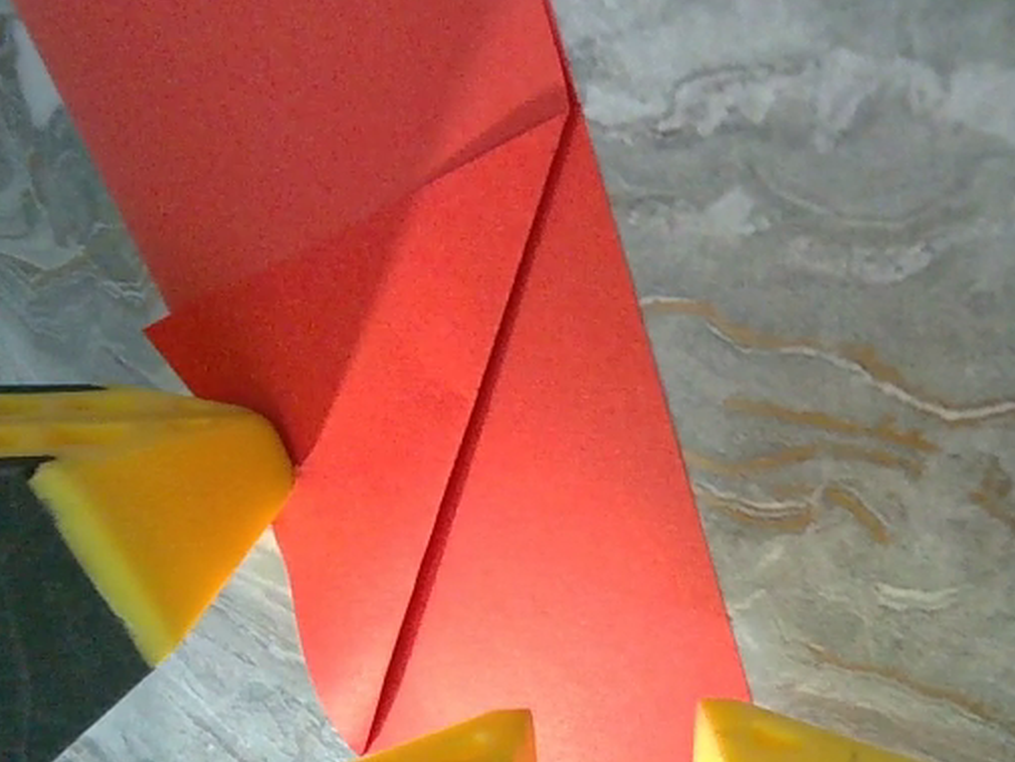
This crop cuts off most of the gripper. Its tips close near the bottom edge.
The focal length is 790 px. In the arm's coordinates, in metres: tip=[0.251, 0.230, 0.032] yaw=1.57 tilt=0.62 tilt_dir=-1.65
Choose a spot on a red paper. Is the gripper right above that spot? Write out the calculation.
Red paper: at (352, 177)
Going straight down, the gripper lands at: (690, 663)
Gap right in the image ≈ -0.053 m
Gap up in the image ≈ 0.062 m
Image right, in the arm's axes = (cos(yaw), sin(yaw)) = (cos(1.57), sin(1.57)) = (0.001, 1.000)
Image up, in the arm's axes = (-sin(yaw), cos(yaw)) = (-1.000, 0.001)
Move = gap right × image right + gap up × image up = -0.053 × (0.001, 1.000) + 0.062 × (-1.000, 0.001) = (-0.062, -0.053) m
Target = tip + move = (0.251, 0.230) + (-0.062, -0.053) = (0.189, 0.177) m
Distance to move = √((-0.062)² + (-0.053)²) = 0.082 m
Lined up (within 0.02 m)? 0.082 ≥ 0.02, so no
